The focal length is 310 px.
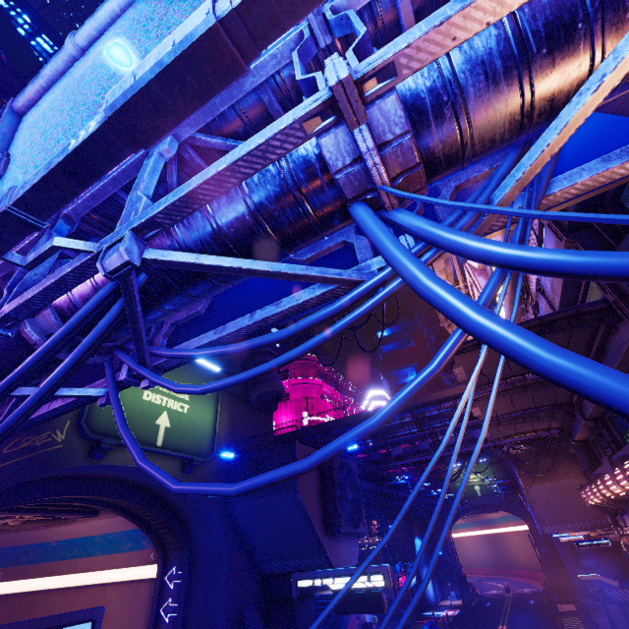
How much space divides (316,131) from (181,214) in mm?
1466

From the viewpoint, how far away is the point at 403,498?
36125mm

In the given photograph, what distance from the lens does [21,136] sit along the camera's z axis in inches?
159

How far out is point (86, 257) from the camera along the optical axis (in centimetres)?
330

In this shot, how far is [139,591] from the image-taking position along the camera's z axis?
766 inches

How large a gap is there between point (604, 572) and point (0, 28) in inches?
4647

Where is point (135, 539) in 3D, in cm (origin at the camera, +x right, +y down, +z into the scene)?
(-1158, 1449, 2030)

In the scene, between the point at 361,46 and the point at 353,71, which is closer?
the point at 353,71

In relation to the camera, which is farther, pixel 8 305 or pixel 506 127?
pixel 8 305

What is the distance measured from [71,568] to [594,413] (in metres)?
32.4

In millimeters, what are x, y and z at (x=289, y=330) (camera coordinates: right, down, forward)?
(-291, 188, 3650)

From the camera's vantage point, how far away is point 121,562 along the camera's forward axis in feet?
67.3

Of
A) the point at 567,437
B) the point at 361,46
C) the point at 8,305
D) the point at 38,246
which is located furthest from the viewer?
the point at 567,437

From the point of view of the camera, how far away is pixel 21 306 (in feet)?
12.4

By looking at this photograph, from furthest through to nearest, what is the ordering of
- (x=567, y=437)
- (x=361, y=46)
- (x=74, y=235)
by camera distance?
(x=567, y=437) > (x=74, y=235) > (x=361, y=46)

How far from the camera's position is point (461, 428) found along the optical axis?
2541mm

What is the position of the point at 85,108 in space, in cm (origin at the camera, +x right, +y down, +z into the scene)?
(-219, -198, 302)

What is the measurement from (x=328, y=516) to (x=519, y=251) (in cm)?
2007

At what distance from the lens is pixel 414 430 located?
31812 millimetres

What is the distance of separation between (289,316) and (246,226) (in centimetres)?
149

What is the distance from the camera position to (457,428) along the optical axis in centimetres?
2984

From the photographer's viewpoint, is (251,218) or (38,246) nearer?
(251,218)

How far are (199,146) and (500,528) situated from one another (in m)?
91.9
